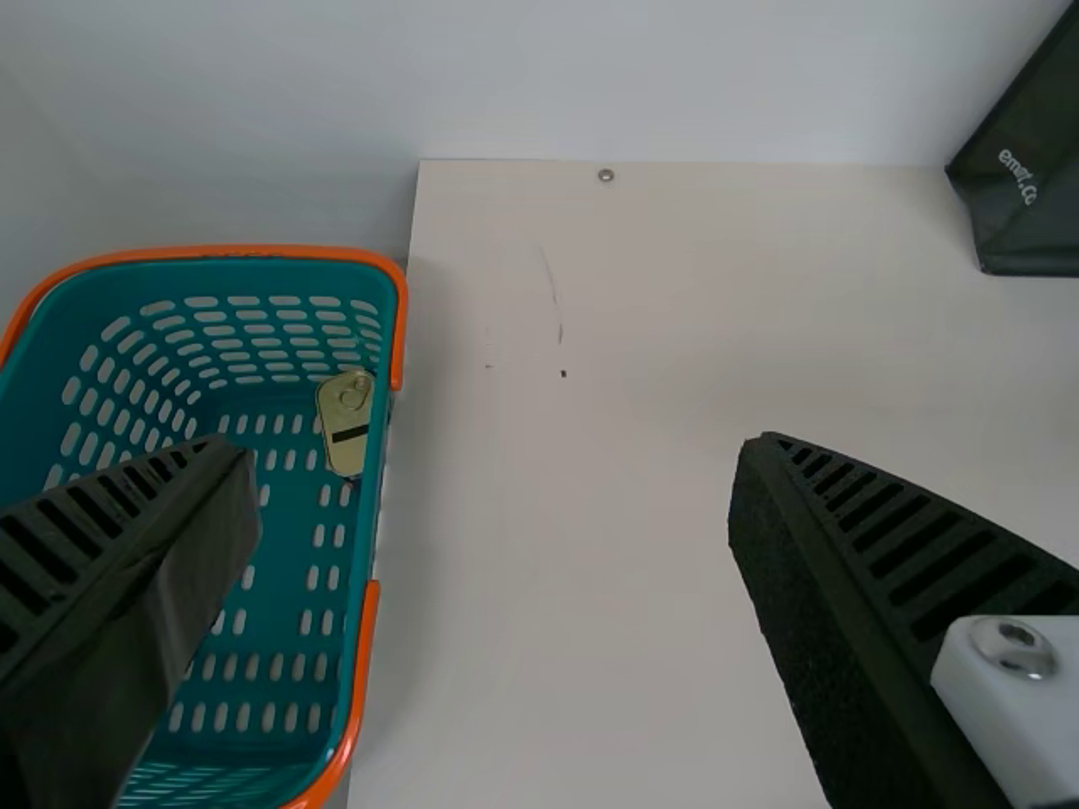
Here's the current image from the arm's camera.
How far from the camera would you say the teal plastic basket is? 0.517 m.
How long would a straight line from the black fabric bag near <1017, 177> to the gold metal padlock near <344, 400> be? 0.588 m.
